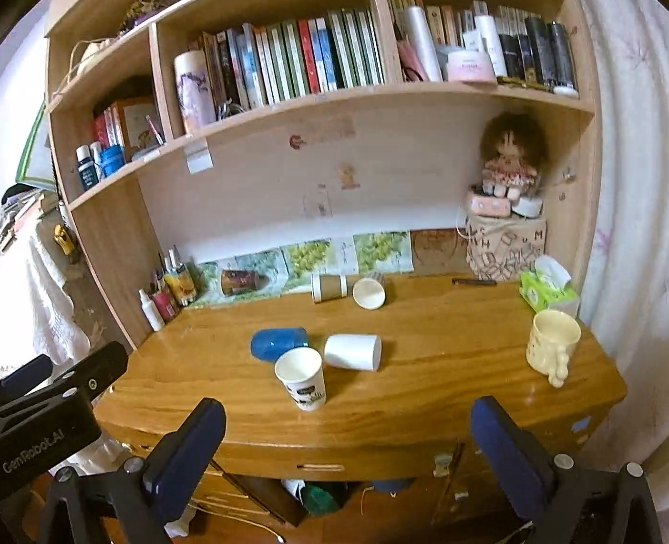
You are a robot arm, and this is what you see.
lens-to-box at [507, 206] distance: 0.603 metres.
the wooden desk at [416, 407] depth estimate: 0.399 metres.
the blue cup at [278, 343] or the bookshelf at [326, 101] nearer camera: The bookshelf.
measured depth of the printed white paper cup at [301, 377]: 0.417 metres.
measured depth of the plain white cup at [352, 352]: 0.473 metres.
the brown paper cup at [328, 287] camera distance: 0.692 metres.
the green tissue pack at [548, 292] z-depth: 0.480 metres.
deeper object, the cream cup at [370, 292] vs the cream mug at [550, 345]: The cream cup.
